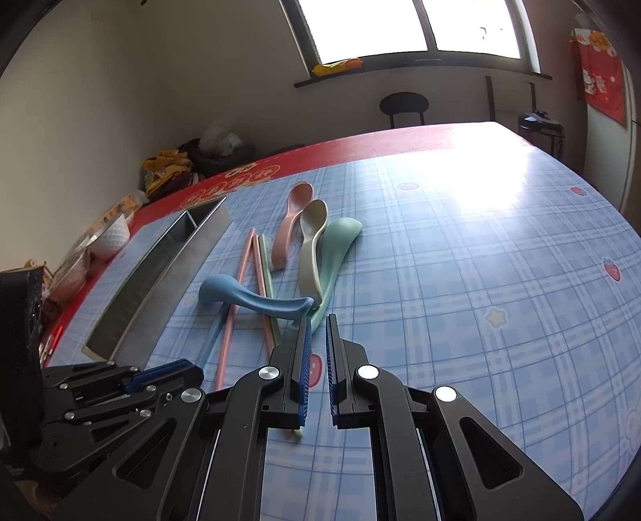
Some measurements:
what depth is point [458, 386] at around 11.2 centimeters
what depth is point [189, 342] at around 19.9 centimeters
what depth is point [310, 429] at around 12.1 centimeters
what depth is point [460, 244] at around 19.1 centimeters
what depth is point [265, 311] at around 18.7 centimeters
